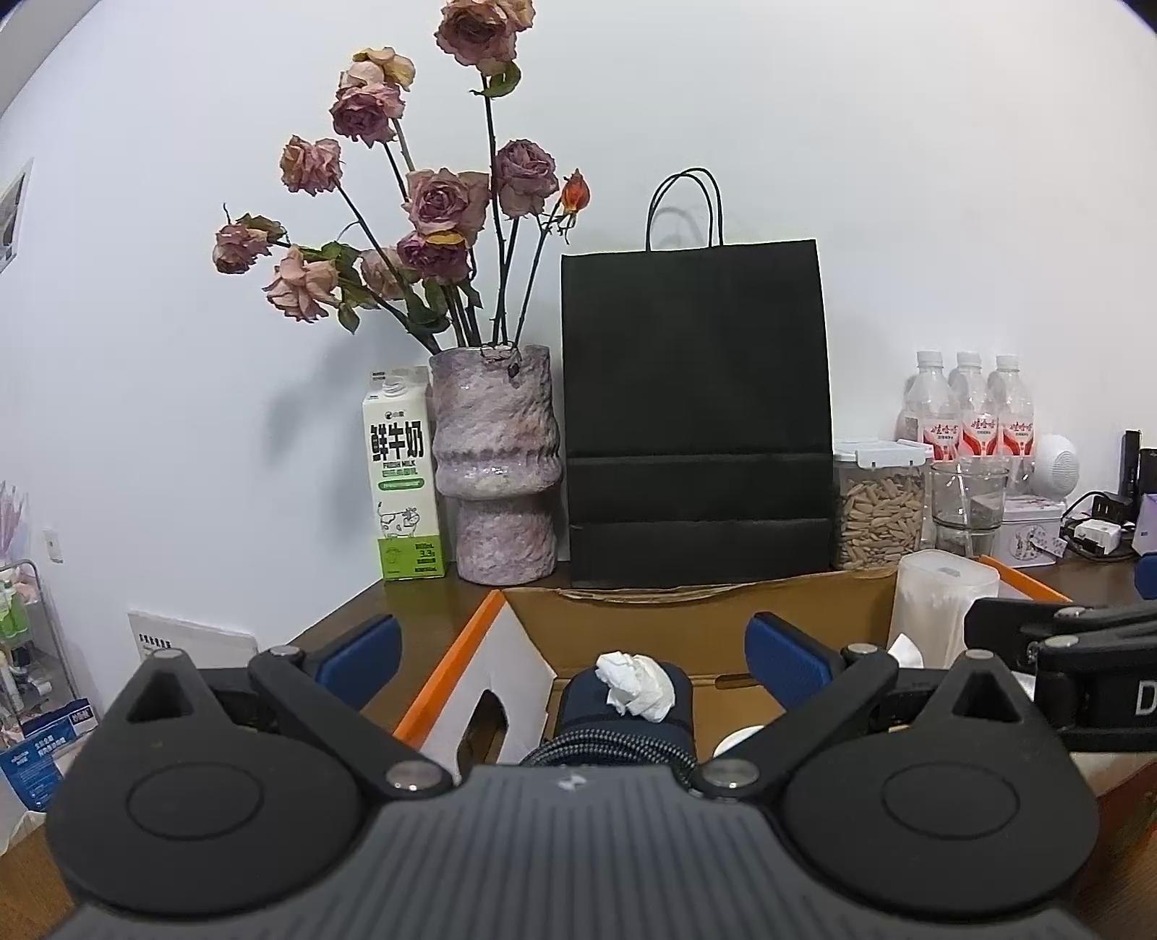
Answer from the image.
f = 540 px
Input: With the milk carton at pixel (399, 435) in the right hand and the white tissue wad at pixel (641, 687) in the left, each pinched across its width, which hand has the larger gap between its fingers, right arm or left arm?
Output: right arm
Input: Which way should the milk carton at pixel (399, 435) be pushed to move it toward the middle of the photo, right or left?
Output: right
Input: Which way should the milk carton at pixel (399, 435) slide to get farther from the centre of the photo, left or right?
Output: left
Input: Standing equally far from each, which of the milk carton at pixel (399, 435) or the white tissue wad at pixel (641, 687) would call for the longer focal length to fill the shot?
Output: the white tissue wad
